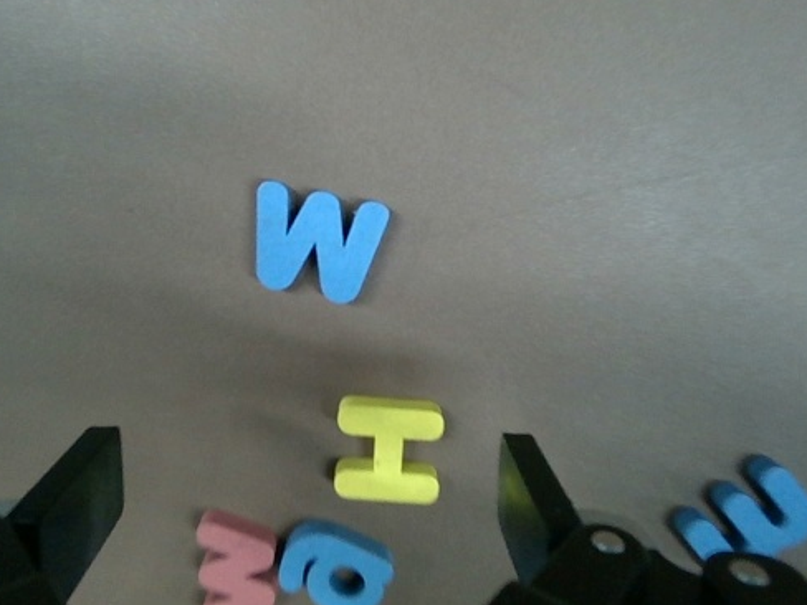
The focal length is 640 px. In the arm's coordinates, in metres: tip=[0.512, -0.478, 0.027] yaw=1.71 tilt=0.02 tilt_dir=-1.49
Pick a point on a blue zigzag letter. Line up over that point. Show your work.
Blue zigzag letter: pixel (283, 248)
Going straight down, the gripper lands at: (321, 412)
Offset right in the picture ≈ -0.009 m
Offset up in the picture ≈ 0.052 m
Picture right, in the arm's axes = (cos(yaw), sin(yaw)) = (cos(1.71), sin(1.71)) = (-0.139, 0.990)
Picture up, in the arm's axes = (-sin(yaw), cos(yaw)) = (-0.990, -0.139)
Move = offset right × picture right + offset up × picture up = -0.009 × (-0.139, 0.990) + 0.052 × (-0.990, -0.139) = (-0.050, -0.016) m
New position = tip + move = (0.512, -0.478) + (-0.050, -0.016) = (0.462, -0.494) m
Distance to move = √((-0.050)² + (-0.016)²) = 0.052 m
Already lined up (within 0.02 m)? 0.052 ≥ 0.02, so no
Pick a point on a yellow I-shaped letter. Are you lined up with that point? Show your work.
Yellow I-shaped letter: pixel (386, 478)
Going straight down, the gripper lands at: (321, 412)
Offset right in the picture ≈ 0.020 m
Offset up in the picture ≈ -0.019 m
Picture right, in the arm's axes = (cos(yaw), sin(yaw)) = (cos(1.71), sin(1.71)) = (-0.139, 0.990)
Picture up, in the arm's axes = (-sin(yaw), cos(yaw)) = (-0.990, -0.139)
Move = offset right × picture right + offset up × picture up = 0.020 × (-0.139, 0.990) + (-0.019) × (-0.990, -0.139) = (0.016, 0.022) m
New position = tip + move = (0.512, -0.478) + (0.016, 0.022) = (0.528, -0.456) m
Distance to move = √(0.016² + 0.022²) = 0.027 m
Lined up (within 0.02 m)? 0.027 ≥ 0.02, so no
